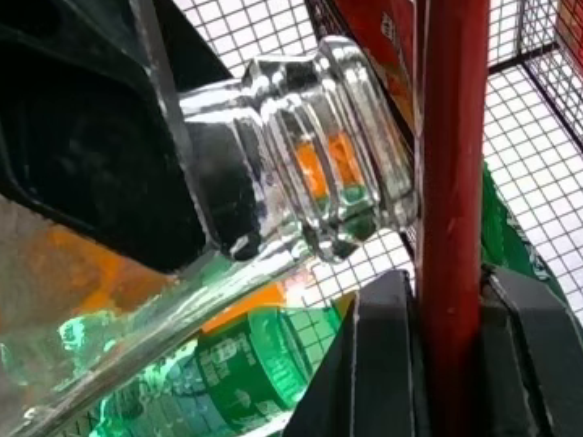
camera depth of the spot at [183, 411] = 0.326 metres
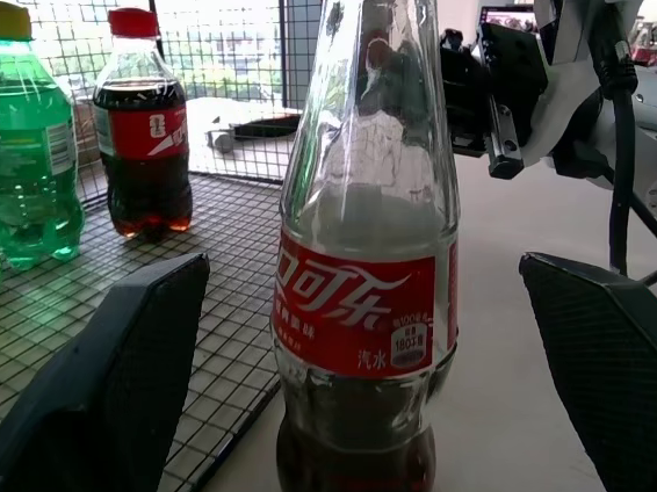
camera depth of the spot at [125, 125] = 0.300 metres
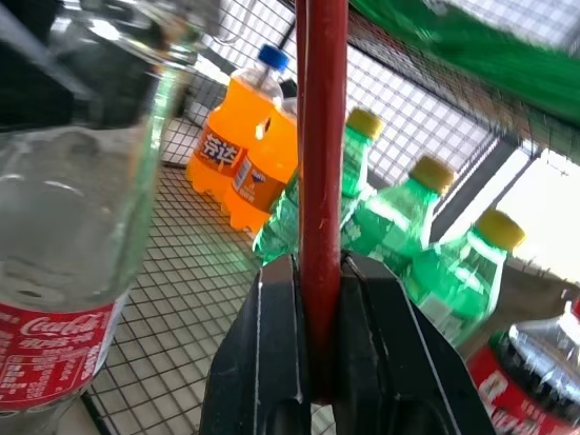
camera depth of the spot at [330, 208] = 0.071 metres
